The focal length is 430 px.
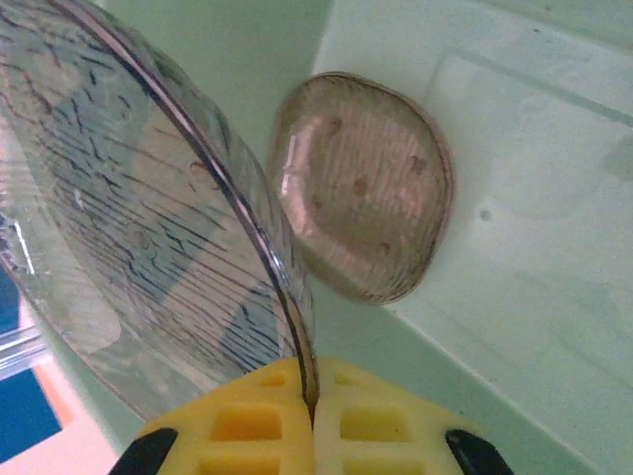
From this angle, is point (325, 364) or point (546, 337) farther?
point (546, 337)

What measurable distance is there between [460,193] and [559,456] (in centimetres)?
16.4

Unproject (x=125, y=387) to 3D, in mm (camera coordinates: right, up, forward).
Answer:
(-70, -55, 158)

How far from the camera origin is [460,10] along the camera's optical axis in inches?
9.13

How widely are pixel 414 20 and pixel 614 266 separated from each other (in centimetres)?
17.1

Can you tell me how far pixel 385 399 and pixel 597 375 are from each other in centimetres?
22.0

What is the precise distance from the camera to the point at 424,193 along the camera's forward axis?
0.266 meters

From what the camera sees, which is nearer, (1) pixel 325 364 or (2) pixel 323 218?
(1) pixel 325 364

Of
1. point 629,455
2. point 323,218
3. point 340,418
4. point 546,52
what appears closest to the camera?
point 340,418

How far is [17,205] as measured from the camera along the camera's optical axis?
0.144 m

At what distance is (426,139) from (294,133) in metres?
0.101

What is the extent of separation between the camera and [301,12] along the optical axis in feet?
0.884

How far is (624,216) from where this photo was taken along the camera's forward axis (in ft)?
0.688

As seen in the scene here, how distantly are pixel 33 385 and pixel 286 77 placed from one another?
1.788 ft

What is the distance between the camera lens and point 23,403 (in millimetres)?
549

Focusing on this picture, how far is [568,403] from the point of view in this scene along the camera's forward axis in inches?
9.91

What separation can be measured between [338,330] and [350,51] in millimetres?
185

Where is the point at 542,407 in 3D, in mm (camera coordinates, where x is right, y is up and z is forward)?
(135, -102, 262)

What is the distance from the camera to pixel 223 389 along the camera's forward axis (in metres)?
0.077

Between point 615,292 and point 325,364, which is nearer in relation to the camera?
point 325,364

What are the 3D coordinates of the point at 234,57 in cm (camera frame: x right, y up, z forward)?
(-4.9, 10.8, 25.6)

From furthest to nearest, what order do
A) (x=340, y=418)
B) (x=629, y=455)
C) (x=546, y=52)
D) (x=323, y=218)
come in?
(x=323, y=218) → (x=629, y=455) → (x=546, y=52) → (x=340, y=418)

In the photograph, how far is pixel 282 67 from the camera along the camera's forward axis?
287mm
